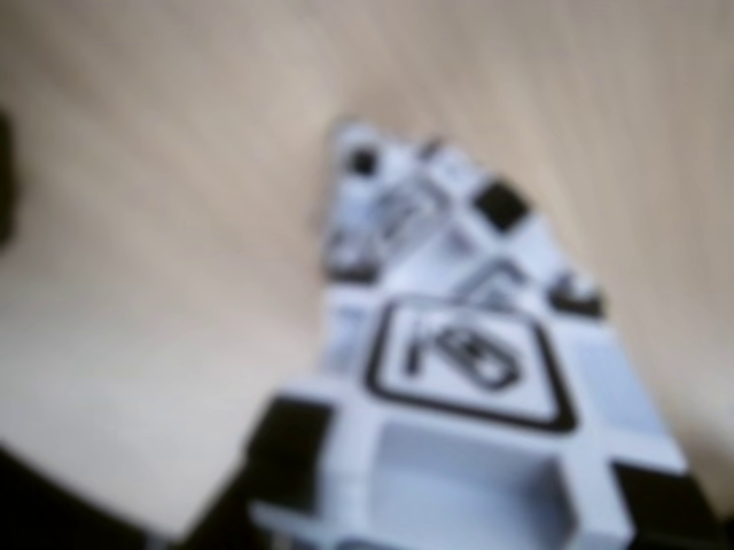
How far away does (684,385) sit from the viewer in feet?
0.60

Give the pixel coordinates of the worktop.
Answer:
[173,228]

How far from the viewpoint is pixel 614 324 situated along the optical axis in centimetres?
17.6

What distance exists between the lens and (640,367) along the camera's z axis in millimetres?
185

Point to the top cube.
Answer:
(470, 367)

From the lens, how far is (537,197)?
0.511 ft
